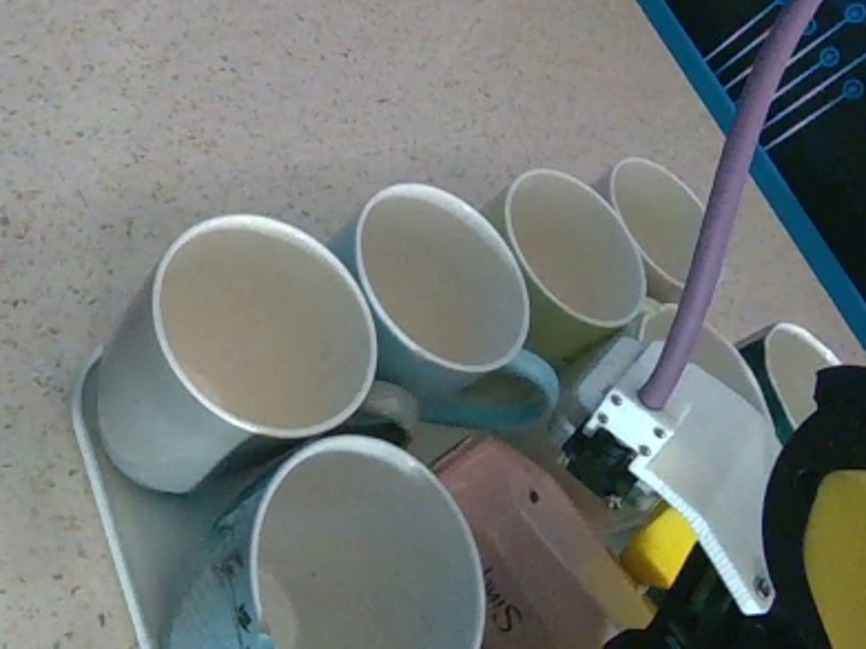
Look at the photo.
If the white mug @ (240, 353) gets towed away from the middle of the image, which side goes last, left or right?

Right.

Seen through the back of a slide of this image, which side holds the white mug, right or left?

Right.

